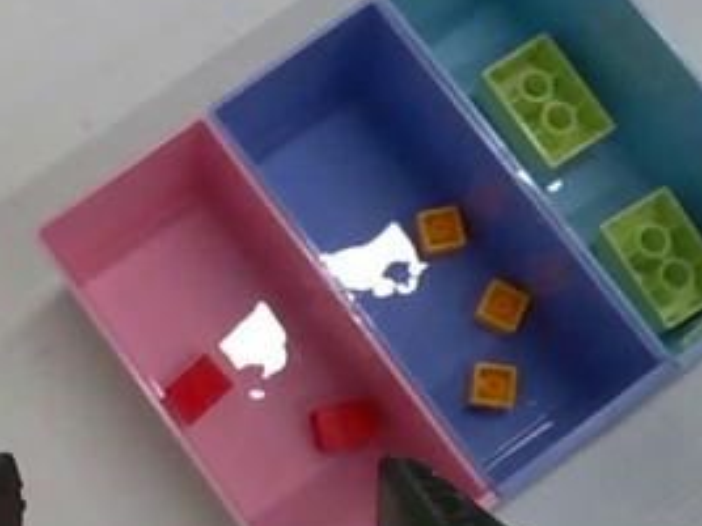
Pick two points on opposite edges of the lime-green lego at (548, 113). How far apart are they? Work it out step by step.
Physical span ≈ 4.8 cm
Opposite edges: (506, 58), (577, 152)
Span in pixels = √((577 − 506)² + (152 − 58)²) = 118 px
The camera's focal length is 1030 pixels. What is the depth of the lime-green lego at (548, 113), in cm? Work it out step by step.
Depth = focal length × physical span / span in pixels = 1030 × 4.8 / 118 = 41.9 cm
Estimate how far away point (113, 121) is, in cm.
43.5
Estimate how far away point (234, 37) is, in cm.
44.0
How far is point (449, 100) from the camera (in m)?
0.362
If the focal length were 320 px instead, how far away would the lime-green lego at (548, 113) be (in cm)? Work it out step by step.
Depth = focal length × physical span / span in pixels = 320 × 4.8 / 118 = 13.0 cm
